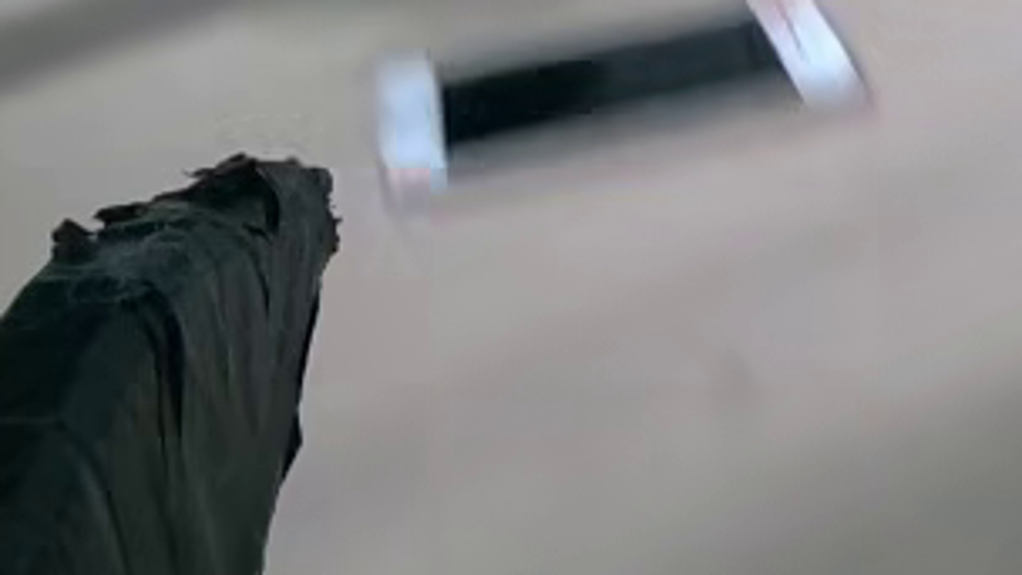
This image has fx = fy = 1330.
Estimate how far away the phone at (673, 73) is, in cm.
34.2
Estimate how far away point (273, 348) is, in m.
0.090
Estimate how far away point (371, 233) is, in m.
0.306
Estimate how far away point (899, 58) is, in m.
0.332
